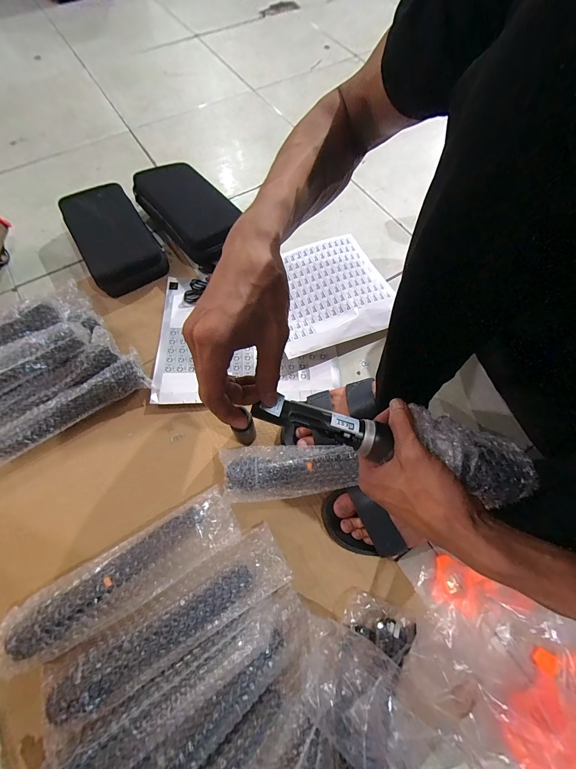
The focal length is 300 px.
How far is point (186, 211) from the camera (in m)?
0.617
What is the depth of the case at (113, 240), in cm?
62.2
